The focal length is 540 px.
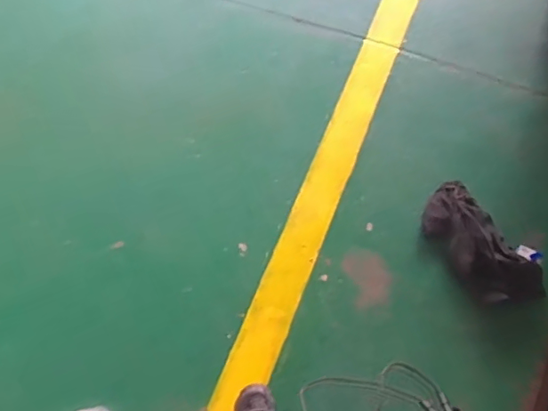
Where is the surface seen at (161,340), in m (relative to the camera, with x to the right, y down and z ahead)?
(-0.321, 0.388, 1.518)

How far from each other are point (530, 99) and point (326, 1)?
2.381 ft

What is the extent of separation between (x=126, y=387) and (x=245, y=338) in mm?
366

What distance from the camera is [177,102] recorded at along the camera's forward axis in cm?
165.1

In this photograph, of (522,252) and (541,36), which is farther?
(541,36)

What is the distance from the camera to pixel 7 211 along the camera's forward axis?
1.533 m

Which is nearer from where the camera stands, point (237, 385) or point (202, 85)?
point (237, 385)

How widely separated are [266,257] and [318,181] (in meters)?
0.285

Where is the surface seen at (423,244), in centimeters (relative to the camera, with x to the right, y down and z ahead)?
(43.5, 11.7, 157.0)

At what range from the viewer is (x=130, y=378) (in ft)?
4.895

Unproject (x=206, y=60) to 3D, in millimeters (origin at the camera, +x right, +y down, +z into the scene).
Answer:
(-210, -446, 1743)

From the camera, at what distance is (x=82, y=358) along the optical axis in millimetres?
1508

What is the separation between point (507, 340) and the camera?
148.0 cm

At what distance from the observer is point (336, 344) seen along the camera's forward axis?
150.1 cm

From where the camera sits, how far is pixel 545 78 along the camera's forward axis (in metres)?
1.705

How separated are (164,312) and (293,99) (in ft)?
2.472

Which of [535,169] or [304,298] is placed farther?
[535,169]

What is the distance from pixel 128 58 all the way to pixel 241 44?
35.7 centimetres

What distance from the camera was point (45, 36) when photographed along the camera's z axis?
1.819m

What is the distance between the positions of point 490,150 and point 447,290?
1.729 ft

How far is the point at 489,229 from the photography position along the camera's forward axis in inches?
59.97
